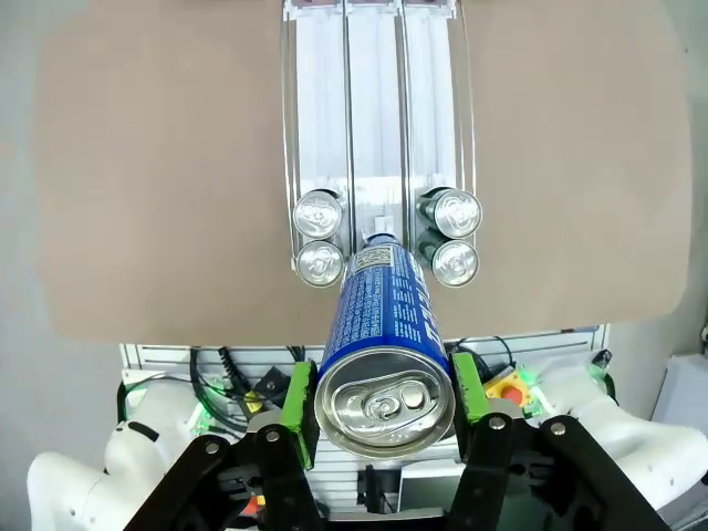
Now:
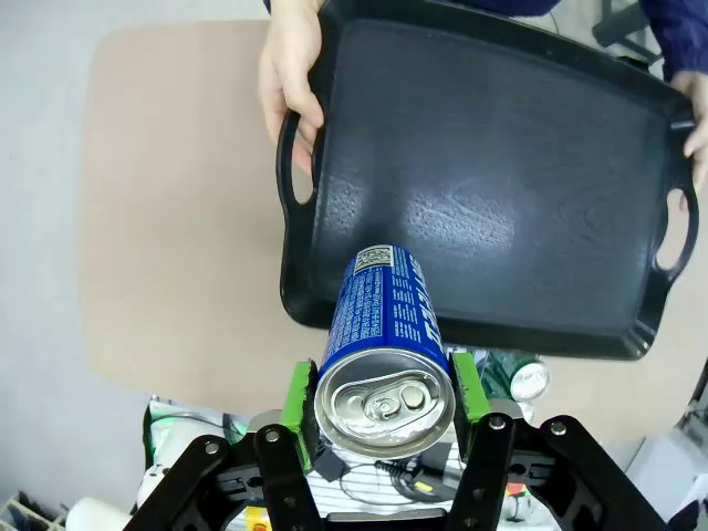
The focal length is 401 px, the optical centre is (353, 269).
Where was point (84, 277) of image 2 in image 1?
[40, 237]
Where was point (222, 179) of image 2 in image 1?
[145, 111]
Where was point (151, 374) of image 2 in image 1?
[105, 320]
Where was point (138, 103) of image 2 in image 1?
[74, 70]
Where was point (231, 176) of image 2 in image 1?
[152, 106]
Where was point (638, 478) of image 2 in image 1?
[668, 413]
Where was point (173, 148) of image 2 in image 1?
[103, 97]
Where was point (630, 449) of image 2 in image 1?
[653, 384]
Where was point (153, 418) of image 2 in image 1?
[127, 389]
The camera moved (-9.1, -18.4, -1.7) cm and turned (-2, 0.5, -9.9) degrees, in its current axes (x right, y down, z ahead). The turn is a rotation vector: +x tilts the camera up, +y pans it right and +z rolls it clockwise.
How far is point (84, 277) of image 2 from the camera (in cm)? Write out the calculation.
In image 1: (40, 237)
Lens distortion: too large to triangulate
Depth by eye ≈ 56.1 cm
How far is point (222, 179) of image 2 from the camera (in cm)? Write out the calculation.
In image 1: (145, 111)
Lens distortion: too large to triangulate
Depth by eye ≈ 52.0 cm
